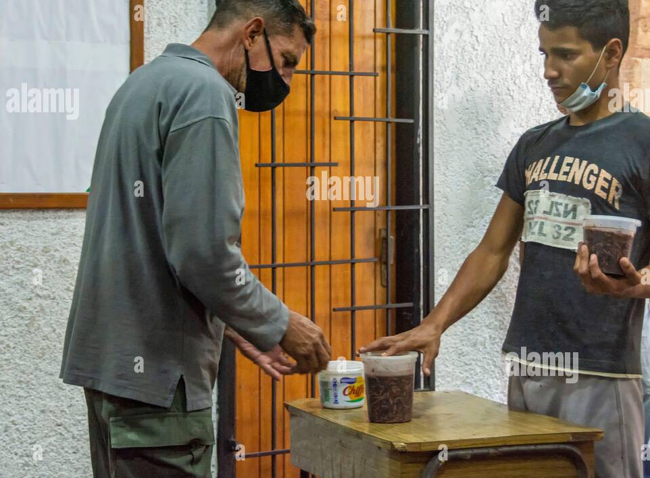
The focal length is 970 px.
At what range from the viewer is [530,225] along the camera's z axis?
118 inches

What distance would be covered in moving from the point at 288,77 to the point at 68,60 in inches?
55.4

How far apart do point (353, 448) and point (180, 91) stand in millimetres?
1001

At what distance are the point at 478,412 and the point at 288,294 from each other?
191cm

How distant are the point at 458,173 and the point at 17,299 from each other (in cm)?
215

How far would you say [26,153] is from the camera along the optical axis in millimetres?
3872

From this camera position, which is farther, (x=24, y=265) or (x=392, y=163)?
(x=392, y=163)

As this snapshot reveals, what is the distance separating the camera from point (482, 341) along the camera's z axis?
484cm

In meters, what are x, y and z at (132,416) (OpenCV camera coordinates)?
(-0.48, 0.44, 2.45)

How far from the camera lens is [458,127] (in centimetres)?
474

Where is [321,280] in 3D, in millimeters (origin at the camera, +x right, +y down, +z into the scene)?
(-14, 194, 4580)

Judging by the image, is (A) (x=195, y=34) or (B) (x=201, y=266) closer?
(B) (x=201, y=266)

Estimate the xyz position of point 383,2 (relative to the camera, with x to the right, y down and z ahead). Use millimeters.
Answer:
(283, -1144, 4671)

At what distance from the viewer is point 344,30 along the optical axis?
457 centimetres

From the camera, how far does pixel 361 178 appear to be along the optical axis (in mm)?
4641

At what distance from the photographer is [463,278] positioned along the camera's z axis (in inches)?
126

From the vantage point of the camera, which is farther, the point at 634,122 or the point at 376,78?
the point at 376,78

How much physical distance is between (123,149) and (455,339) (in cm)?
269

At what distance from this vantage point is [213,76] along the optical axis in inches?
97.4

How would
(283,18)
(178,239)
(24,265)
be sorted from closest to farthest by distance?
(178,239), (283,18), (24,265)

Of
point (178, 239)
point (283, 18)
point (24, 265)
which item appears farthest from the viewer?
point (24, 265)

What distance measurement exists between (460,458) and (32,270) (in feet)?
7.21

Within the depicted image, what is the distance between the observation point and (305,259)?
4.53 meters
